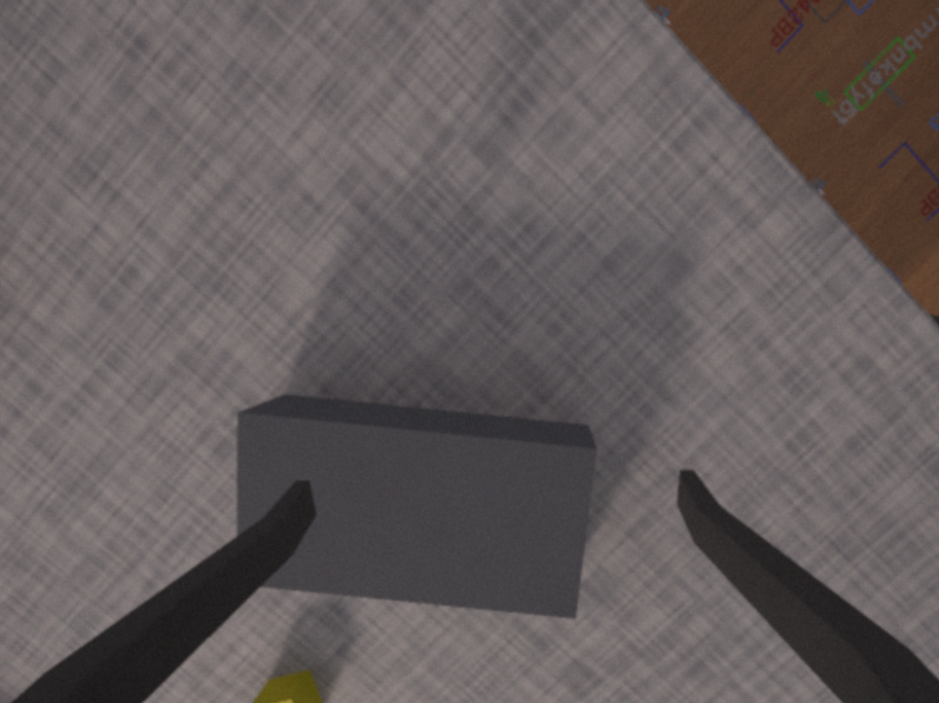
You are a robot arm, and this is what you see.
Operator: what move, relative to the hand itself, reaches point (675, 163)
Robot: Looks like 2.3 inches right, 3.3 inches up and 2.5 inches forward.
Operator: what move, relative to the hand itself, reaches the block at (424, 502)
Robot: Looks like 0.9 inches left, 0.4 inches down and 0.5 inches forward.
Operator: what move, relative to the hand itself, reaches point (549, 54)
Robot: Looks like 0.7 inches right, 4.6 inches up and 2.8 inches forward.
